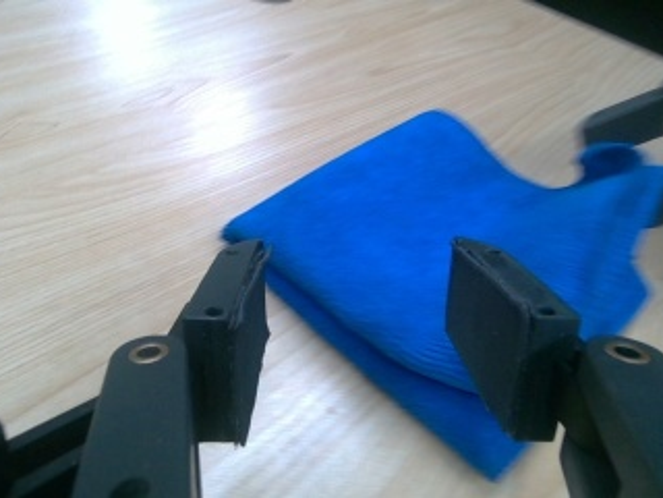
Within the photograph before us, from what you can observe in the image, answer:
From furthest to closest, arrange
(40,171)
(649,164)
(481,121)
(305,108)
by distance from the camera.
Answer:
(481,121) → (305,108) → (40,171) → (649,164)

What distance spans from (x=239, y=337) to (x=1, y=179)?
208 millimetres

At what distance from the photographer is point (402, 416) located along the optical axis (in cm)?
16.7

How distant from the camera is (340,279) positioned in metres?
0.184

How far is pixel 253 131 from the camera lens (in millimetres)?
267

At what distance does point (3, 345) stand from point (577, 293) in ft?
0.713

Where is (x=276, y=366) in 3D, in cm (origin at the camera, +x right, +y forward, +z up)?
(-2.1, 17.2, -4.5)

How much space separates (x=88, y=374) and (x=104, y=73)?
21.2 centimetres

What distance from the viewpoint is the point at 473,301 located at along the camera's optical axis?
3.58 inches

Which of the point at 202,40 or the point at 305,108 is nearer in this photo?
the point at 305,108

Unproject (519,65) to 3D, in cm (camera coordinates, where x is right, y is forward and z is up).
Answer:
(15.8, 38.4, 15.5)

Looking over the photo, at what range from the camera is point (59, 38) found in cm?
30.6

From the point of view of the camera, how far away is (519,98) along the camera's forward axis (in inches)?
13.60

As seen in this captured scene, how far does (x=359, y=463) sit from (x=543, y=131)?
264 millimetres

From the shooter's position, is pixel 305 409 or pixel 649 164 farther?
pixel 649 164

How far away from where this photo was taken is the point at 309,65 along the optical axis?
33.0 cm

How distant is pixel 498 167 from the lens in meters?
0.244
